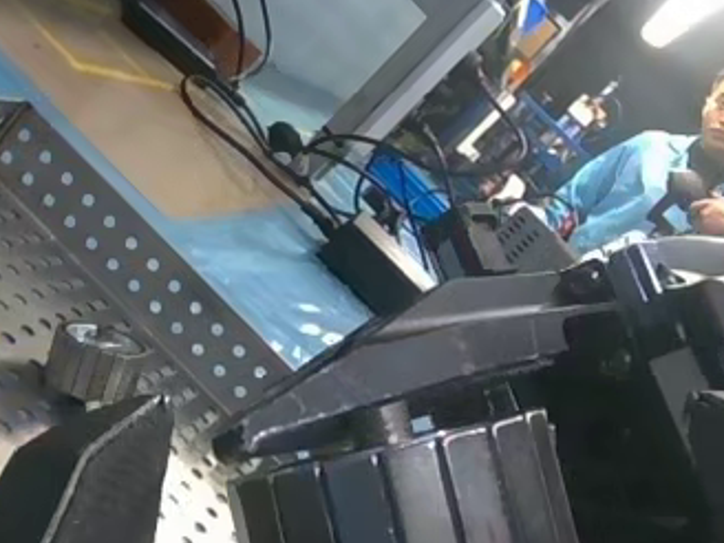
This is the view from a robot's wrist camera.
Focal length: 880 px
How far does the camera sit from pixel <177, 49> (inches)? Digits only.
37.7
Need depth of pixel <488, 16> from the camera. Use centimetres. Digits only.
95.4
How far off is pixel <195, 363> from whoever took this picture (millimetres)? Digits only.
418
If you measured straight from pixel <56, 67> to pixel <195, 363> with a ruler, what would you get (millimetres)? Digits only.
326
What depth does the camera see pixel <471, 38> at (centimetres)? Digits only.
96.0
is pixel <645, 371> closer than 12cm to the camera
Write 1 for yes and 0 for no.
0
